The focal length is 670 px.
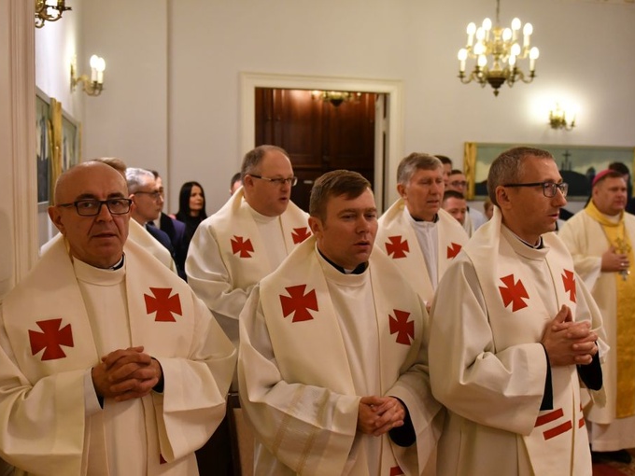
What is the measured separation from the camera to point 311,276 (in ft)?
8.68

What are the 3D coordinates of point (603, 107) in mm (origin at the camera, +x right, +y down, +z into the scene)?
(4394, -2000, 10291)

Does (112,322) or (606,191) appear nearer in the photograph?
(112,322)

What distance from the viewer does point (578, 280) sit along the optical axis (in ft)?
10.1

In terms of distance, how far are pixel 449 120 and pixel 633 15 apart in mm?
3452

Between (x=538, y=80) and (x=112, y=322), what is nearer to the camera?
(x=112, y=322)

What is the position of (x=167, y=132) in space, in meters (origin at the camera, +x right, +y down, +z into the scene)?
(-1.95, -1.38, 8.79)

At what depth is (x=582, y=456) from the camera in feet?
9.09

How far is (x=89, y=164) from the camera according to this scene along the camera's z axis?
7.92 feet

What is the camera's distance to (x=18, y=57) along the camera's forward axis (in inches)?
100

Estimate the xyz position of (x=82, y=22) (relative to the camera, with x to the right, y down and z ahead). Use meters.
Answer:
(-2.86, -2.62, 8.24)

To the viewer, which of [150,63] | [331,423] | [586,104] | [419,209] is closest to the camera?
[331,423]

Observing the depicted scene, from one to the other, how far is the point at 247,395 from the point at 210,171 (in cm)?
679

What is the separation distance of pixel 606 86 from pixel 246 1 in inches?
220

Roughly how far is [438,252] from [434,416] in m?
1.88

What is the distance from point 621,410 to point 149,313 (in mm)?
4101

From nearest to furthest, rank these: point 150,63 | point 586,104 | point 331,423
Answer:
point 331,423
point 150,63
point 586,104

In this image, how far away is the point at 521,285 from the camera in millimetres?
2728

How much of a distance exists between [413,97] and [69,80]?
4769 millimetres

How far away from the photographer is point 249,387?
246 cm

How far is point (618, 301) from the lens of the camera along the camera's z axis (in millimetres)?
5175

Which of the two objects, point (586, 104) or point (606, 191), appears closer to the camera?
point (606, 191)

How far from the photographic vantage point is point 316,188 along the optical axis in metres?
2.67
